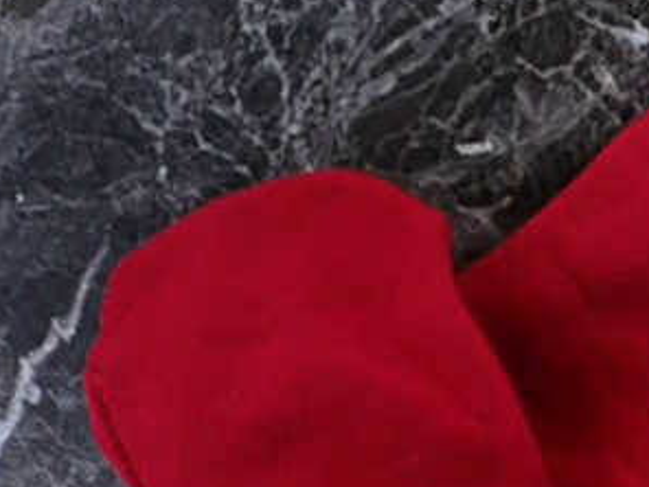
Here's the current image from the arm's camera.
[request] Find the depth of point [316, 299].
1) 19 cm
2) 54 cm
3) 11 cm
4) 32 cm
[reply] 3
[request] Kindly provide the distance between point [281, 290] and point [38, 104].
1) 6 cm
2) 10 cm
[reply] 1
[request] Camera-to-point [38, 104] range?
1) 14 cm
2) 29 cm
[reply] 1
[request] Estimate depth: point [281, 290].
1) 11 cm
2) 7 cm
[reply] 1
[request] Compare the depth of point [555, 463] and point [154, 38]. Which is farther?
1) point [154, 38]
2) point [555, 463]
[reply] 1
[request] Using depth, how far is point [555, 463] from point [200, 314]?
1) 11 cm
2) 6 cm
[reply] 2
